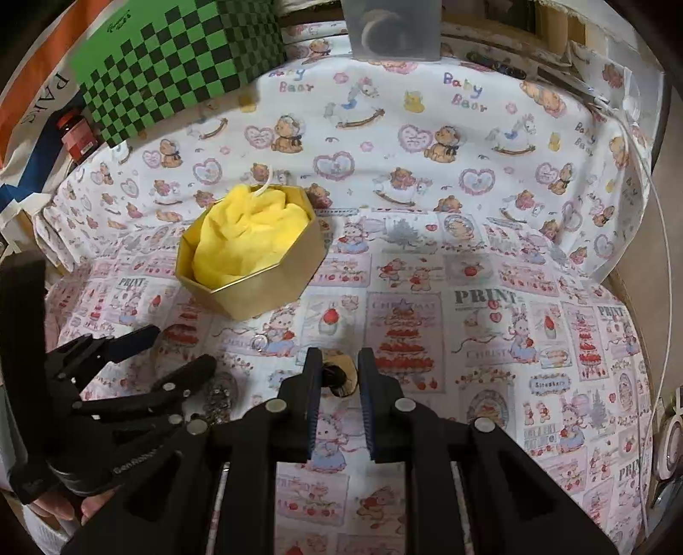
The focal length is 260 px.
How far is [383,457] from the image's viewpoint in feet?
0.213

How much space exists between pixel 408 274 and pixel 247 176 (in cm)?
17.9

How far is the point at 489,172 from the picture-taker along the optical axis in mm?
191

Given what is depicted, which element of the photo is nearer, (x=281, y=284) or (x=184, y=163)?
(x=281, y=284)

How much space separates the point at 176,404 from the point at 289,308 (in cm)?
10.5

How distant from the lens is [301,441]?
0.066 m

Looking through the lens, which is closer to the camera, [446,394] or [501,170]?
[446,394]

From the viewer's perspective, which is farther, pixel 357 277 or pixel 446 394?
pixel 357 277

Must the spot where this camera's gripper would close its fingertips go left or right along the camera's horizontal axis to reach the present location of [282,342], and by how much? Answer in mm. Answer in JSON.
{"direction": "left", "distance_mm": 40}

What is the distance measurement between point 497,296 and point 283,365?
0.525 feet

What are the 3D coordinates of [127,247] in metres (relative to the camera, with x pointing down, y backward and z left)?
(-0.057, -0.279, 0.303)

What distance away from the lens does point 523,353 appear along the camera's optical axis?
0.472ft

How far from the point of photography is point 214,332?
7.35 inches

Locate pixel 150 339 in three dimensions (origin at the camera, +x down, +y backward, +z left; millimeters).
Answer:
(43, -175, 159)

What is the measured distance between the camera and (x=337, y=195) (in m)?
0.241

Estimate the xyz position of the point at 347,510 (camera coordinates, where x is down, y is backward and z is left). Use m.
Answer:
(0.124, -0.107, -0.004)

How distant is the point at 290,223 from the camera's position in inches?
8.03

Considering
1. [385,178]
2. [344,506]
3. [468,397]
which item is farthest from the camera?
[385,178]

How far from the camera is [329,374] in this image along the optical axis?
0.112 m

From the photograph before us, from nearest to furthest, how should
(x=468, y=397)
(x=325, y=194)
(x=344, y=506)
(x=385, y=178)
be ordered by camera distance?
1. (x=344, y=506)
2. (x=468, y=397)
3. (x=385, y=178)
4. (x=325, y=194)

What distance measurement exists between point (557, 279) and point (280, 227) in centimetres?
25.9

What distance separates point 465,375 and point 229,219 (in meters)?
0.234

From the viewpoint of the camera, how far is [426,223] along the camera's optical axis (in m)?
0.227

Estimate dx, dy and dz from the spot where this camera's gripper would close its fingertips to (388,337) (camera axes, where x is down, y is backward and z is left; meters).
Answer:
(-0.004, -0.039, -0.031)

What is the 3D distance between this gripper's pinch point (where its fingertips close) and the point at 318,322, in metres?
0.056

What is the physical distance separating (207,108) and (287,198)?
0.117 meters

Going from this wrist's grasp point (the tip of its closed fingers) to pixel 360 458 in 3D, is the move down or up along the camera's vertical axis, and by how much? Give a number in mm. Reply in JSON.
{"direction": "down", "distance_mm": 60}
